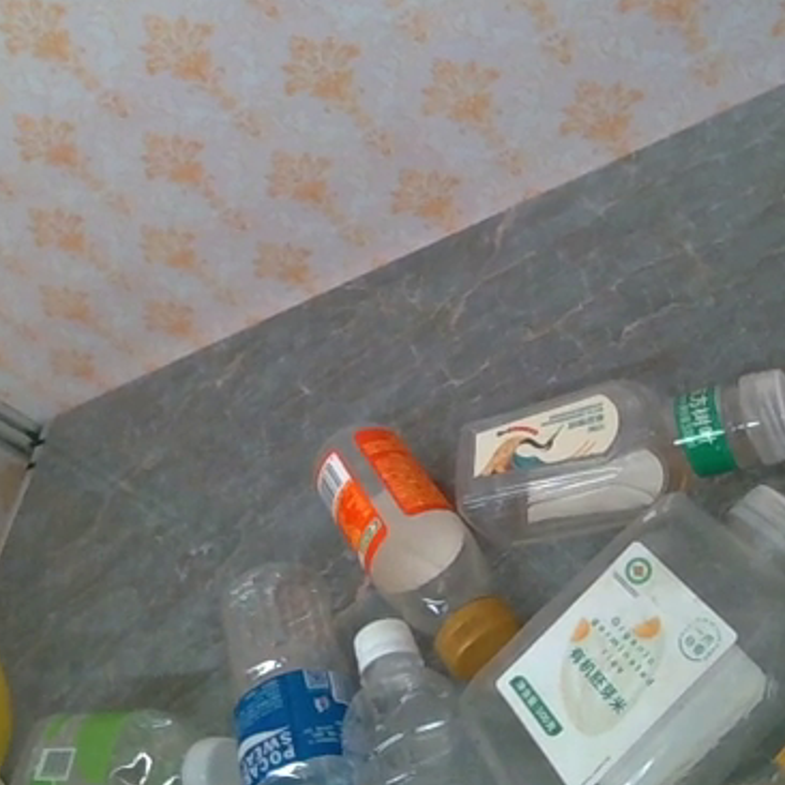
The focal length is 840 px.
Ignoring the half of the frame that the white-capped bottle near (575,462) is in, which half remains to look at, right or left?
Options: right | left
left

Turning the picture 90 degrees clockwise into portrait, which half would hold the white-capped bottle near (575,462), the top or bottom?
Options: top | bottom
bottom

